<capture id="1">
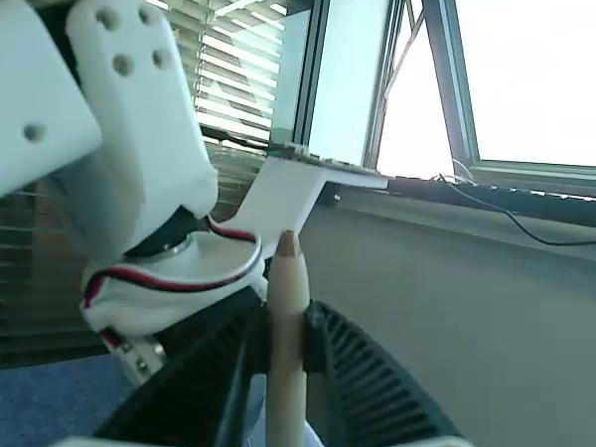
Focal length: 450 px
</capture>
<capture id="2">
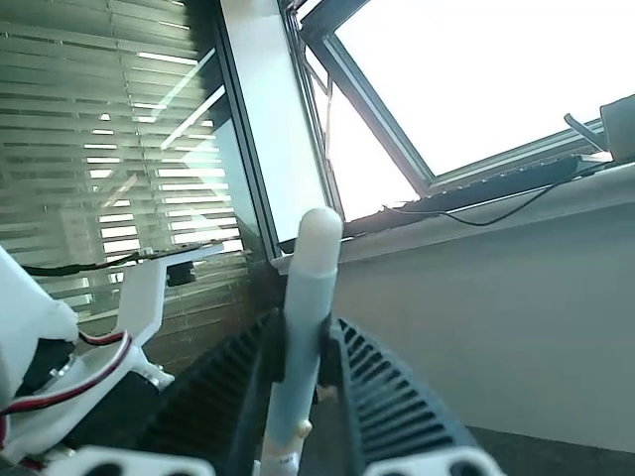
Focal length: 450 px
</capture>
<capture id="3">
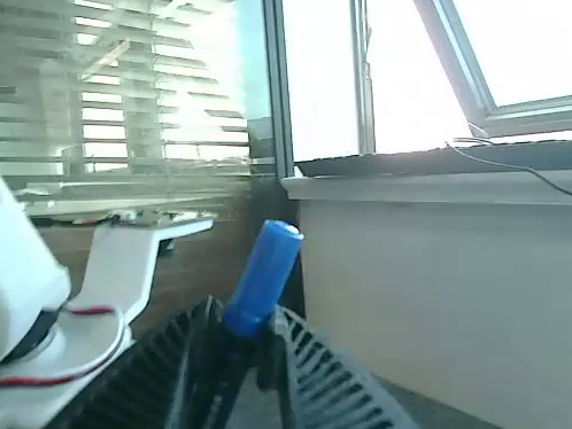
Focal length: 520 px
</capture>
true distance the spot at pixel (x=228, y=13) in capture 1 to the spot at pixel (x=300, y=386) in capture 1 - 66.4 centimeters.
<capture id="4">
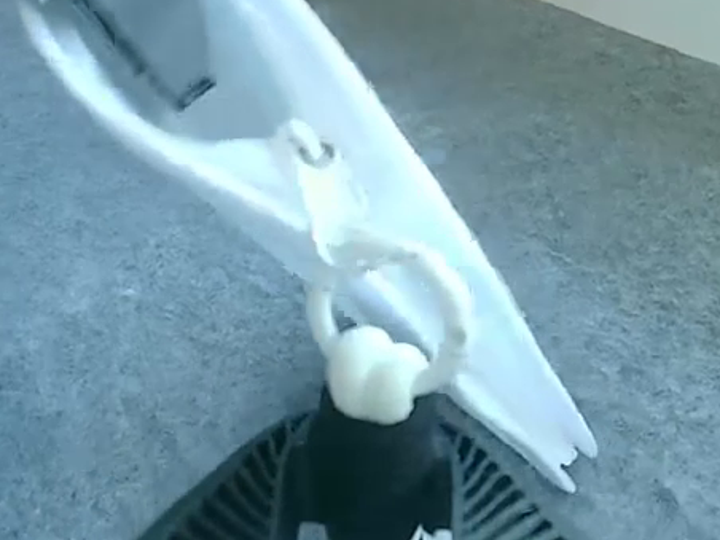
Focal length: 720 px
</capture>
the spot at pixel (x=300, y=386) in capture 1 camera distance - 12.4 centimeters.
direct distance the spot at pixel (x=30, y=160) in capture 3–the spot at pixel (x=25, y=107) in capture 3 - 6.0 centimeters.
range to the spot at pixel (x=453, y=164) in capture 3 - 52.8 centimeters.
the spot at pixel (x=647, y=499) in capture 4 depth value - 25.6 centimeters.
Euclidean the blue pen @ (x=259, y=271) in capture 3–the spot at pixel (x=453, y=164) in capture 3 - 45.0 centimeters.
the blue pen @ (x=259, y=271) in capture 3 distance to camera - 11.8 centimeters.
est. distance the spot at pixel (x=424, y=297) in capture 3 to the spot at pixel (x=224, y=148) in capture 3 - 33.2 centimeters.
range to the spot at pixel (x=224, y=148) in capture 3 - 72.1 centimeters.
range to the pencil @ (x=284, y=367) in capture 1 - 12.1 centimeters.
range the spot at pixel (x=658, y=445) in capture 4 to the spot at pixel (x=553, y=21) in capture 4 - 35.0 centimeters.
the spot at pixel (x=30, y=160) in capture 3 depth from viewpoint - 58.9 centimeters.
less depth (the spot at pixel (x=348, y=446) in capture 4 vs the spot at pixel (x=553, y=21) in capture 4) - The spot at pixel (x=348, y=446) in capture 4.
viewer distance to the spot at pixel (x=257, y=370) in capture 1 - 11.5 centimeters.
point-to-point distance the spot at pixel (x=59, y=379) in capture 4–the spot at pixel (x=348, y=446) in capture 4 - 23.1 centimeters.
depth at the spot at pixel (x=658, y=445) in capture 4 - 27.1 centimeters.
